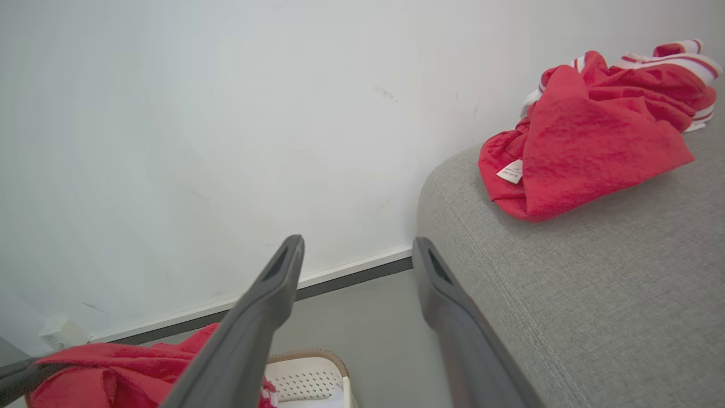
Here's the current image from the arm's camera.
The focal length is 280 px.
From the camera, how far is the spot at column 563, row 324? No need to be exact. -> 18 cm.
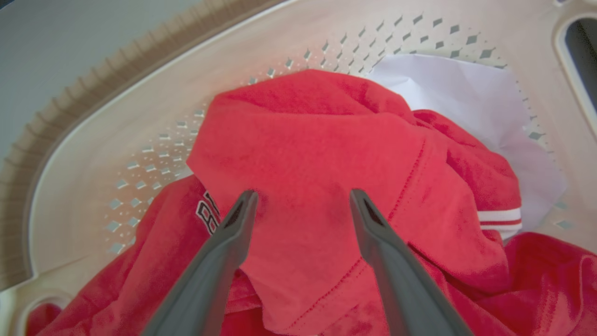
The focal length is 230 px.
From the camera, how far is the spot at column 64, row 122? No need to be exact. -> 10 cm.
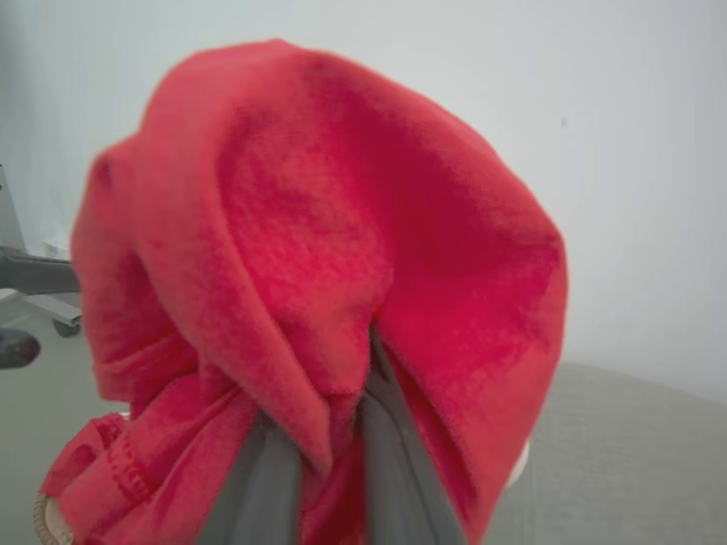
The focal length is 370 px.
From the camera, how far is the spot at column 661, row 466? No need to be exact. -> 32 cm.
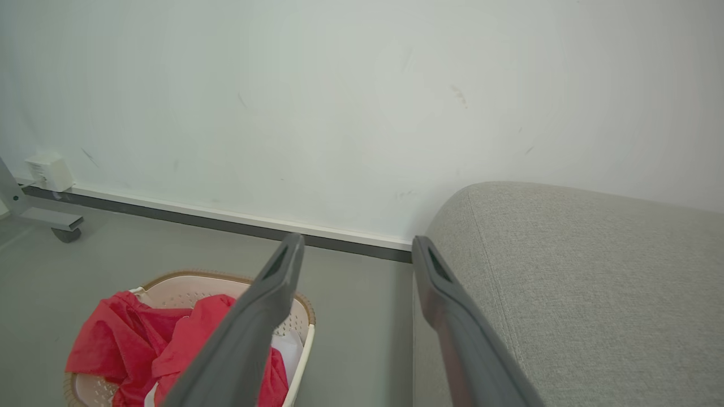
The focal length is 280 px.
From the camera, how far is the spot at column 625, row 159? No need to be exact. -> 51 cm.
